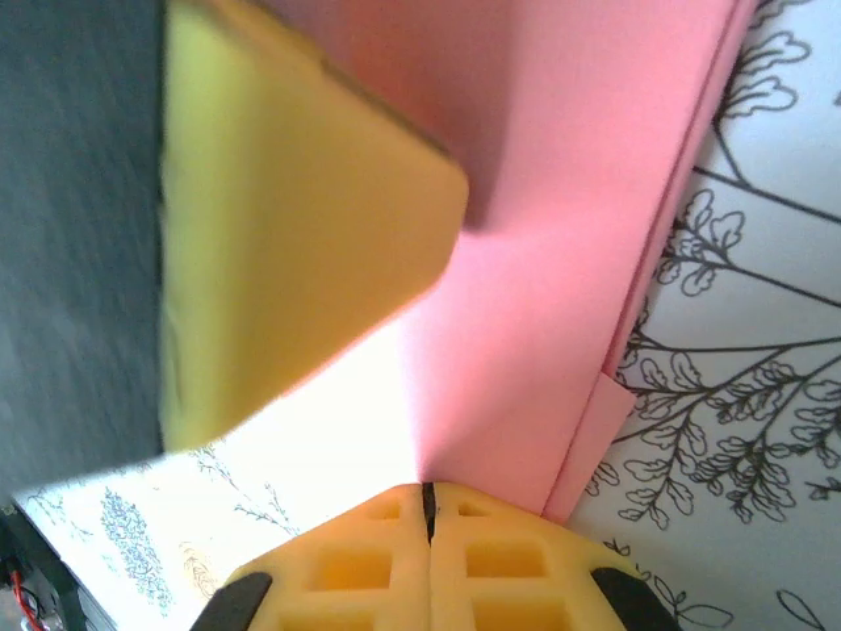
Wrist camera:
the salmon-pink paper sheet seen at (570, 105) offset from gripper (L/R) (millimeters; count right as positive) = 16
